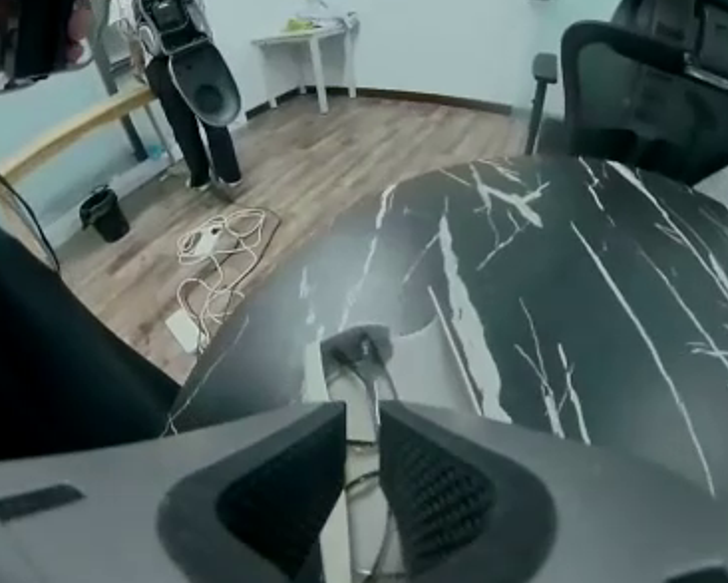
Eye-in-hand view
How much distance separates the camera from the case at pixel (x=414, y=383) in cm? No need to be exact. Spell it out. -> Twenty centimetres
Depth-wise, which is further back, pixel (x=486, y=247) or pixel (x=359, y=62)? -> Pixel (x=359, y=62)
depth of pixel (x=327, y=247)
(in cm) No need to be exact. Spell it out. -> Twenty-nine centimetres
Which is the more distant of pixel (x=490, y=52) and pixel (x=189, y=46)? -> Pixel (x=490, y=52)
